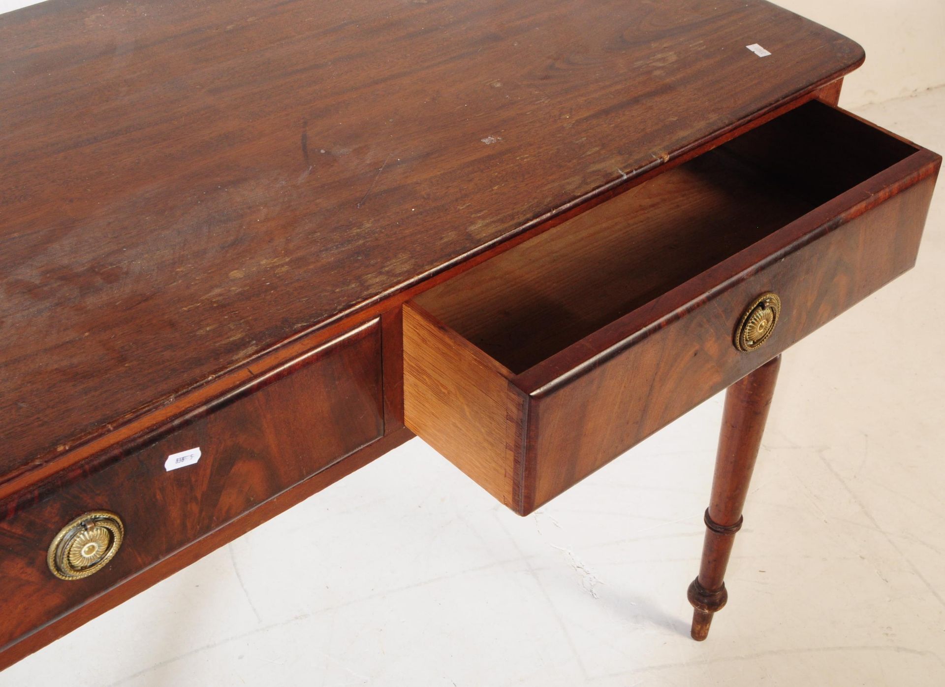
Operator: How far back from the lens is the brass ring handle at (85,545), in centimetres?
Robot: Depth: 112.9 cm.
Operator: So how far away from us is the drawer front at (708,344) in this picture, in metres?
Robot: Depth: 1.306 m.
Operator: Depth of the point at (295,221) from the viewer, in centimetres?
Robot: Roughly 125.4 cm.
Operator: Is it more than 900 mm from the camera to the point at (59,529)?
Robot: Yes
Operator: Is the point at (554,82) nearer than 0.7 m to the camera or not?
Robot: No
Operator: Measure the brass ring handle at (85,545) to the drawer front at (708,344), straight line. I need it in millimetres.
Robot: My estimate is 480 mm.
